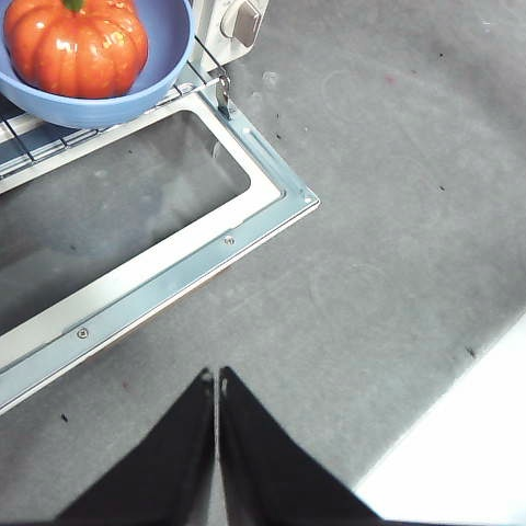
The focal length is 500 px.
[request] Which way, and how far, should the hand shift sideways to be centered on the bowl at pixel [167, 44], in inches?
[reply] Left: 1.3 in
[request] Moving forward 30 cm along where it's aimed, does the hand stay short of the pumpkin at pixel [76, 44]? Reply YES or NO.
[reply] NO
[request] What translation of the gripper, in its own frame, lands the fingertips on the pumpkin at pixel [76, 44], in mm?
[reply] Left: 82 mm; up: 89 mm; forward: 200 mm
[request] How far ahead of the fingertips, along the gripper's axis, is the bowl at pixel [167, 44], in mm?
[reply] 251 mm
